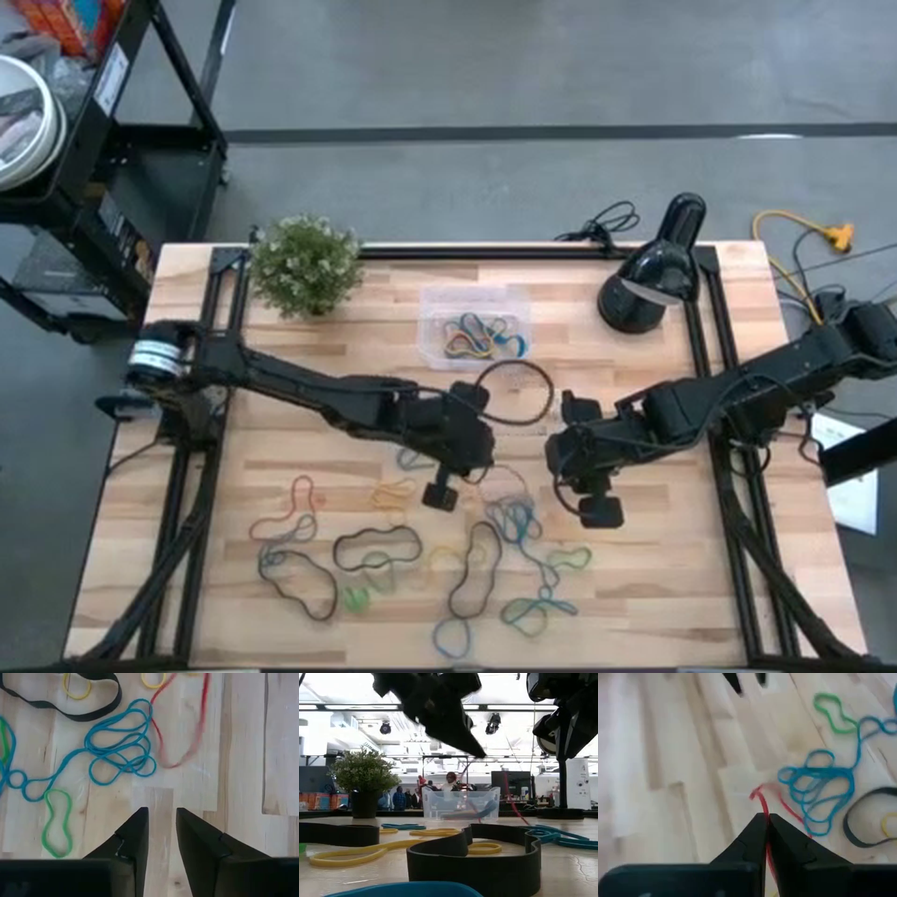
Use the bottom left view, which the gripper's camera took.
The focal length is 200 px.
Q: Estimate the camera's range to the spot at pixel column 100, row 752. Answer in inches.
A: In this image, the depth of the spot at pixel column 100, row 752 is roughly 8.4 inches.
Q: Estimate the distance from the camera to the spot at pixel column 231, row 807. Answer in inches.
A: Measured from the camera, the spot at pixel column 231, row 807 is 7.9 inches away.
Q: In the actual world, the spot at pixel column 146, row 756 is how far from the spot at pixel column 231, row 807 (inches)?
A: distance from the spot at pixel column 146, row 756 to the spot at pixel column 231, row 807 is roughly 3.9 inches
Q: Work out how far the spot at pixel column 185, row 798 is from the camera's viewpoint. Answer in inches.
A: Along the camera's viewing axis, the spot at pixel column 185, row 798 is 8.0 inches out.
Q: For the log: distance between the spot at pixel column 185, row 798 and the spot at pixel column 131, row 716 (inches)?
A: In the real scene, the spot at pixel column 185, row 798 and the spot at pixel column 131, row 716 are separated by 4.0 inches, point to point.
